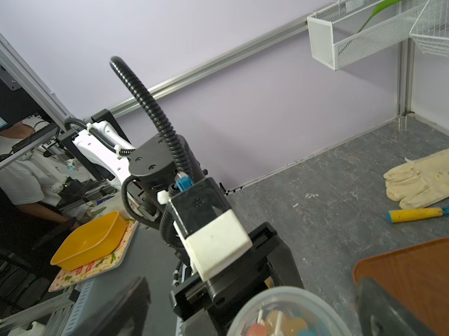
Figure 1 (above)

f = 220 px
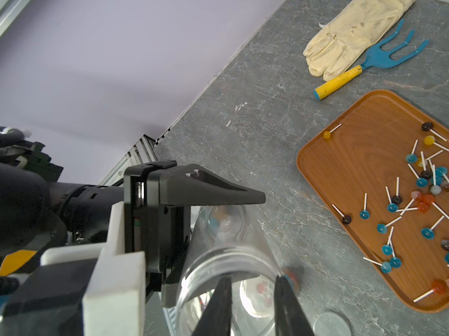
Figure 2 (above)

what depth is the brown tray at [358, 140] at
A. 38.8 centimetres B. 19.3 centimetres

A

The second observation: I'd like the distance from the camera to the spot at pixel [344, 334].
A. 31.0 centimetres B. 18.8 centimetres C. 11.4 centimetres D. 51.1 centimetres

A

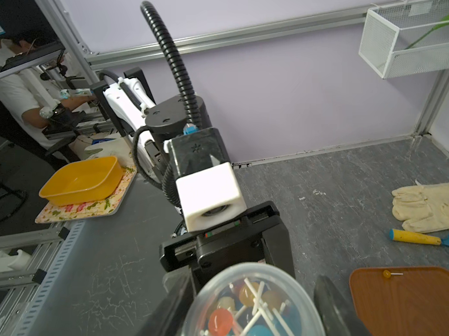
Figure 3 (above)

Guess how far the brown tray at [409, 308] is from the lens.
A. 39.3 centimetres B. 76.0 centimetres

A

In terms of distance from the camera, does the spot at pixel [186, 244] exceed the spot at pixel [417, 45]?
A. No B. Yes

A

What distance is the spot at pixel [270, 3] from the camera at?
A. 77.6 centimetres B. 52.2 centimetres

B

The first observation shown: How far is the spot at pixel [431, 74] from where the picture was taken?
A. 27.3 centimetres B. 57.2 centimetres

B

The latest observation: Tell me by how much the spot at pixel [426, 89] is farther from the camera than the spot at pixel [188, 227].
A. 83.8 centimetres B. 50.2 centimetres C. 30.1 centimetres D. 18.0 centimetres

B

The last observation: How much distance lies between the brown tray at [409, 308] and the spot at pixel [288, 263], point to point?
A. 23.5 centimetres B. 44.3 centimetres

B

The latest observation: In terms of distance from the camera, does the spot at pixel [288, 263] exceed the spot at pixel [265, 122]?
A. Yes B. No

B

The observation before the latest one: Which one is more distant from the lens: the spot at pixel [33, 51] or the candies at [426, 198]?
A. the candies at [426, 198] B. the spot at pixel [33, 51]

B

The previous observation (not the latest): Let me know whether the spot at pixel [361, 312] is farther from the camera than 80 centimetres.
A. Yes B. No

B

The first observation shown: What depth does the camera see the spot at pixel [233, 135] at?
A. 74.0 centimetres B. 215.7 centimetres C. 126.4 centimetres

A

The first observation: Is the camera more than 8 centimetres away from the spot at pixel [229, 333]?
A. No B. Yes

B

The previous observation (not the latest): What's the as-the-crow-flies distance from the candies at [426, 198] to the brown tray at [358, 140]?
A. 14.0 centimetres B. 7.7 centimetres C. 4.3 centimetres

A

